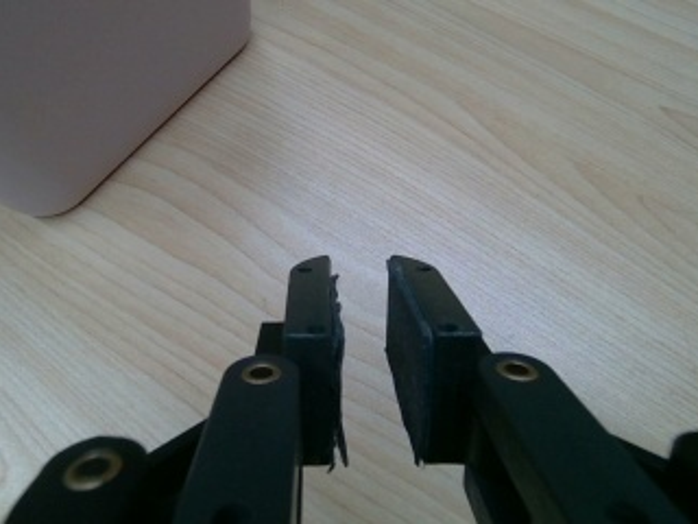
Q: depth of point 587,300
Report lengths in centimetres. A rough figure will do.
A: approx. 20 centimetres
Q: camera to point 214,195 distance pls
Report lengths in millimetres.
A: approx. 203 millimetres
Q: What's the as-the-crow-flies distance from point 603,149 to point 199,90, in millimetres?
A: approx. 192 millimetres
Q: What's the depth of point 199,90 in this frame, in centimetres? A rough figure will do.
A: approx. 22 centimetres
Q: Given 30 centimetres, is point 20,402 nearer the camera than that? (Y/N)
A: Y
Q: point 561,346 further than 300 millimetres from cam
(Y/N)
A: N
